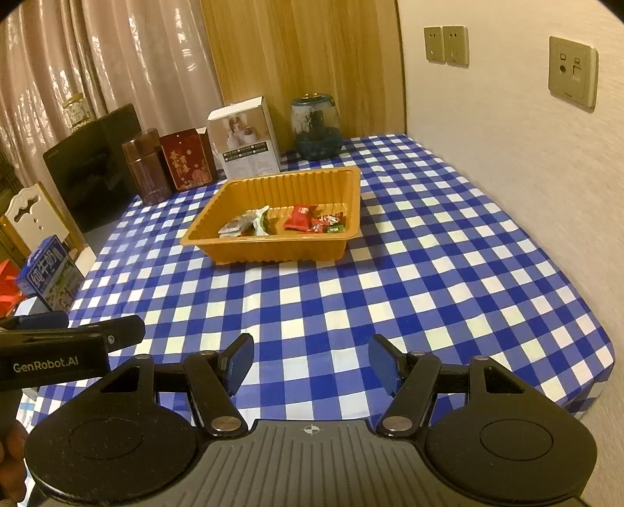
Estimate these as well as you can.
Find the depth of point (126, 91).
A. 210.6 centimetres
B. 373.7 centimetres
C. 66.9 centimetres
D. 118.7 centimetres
D.
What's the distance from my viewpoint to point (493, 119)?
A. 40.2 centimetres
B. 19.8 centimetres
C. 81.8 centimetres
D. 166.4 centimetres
A.
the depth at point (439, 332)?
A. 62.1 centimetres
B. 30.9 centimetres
B.
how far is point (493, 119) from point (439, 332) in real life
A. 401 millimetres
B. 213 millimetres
A.
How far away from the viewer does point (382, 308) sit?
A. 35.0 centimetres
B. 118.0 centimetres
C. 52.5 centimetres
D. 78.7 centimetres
A.
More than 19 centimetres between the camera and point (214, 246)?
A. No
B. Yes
B.
